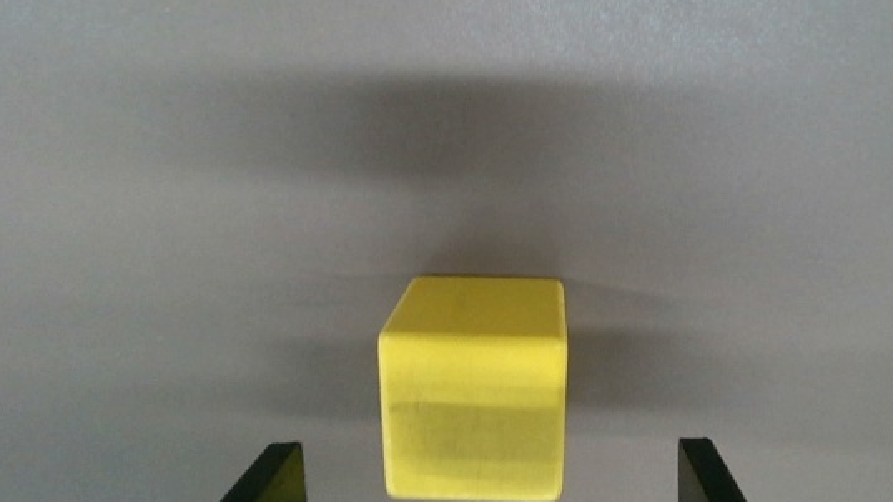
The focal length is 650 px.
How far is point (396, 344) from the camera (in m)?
0.17
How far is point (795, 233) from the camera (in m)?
0.21
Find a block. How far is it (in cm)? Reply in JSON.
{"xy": [476, 393], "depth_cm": 17.3}
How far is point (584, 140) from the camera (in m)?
0.20
